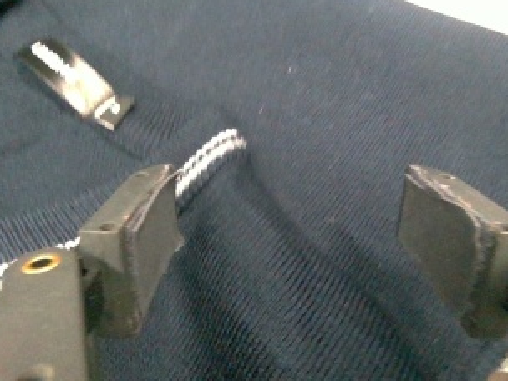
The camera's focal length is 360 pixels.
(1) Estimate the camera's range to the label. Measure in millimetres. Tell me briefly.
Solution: Depth: 143 mm.
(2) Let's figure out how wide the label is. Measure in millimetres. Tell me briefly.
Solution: 17 mm, roughly.
